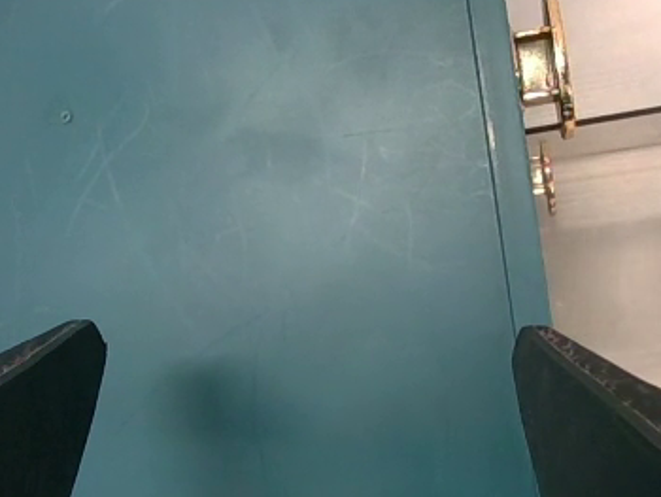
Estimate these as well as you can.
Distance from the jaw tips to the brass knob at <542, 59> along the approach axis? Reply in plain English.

Along the tool axis, the brass knob at <542, 59> sits beyond the tool tip by 8.1 centimetres.

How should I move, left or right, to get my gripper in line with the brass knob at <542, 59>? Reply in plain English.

From the hand's current position, the brass knob at <542, 59> is to the right.

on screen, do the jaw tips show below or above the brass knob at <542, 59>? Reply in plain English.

In the image, the jaw tips are below the brass knob at <542, 59>.

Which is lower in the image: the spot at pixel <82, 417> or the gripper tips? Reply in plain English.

In the image, the spot at pixel <82, 417> appears lower than the gripper tips.

